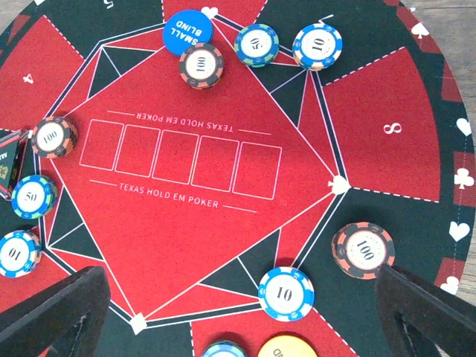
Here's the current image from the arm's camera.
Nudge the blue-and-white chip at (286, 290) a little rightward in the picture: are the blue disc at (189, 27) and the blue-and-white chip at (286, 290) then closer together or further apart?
further apart
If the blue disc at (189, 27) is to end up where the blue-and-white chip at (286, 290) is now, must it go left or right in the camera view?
right
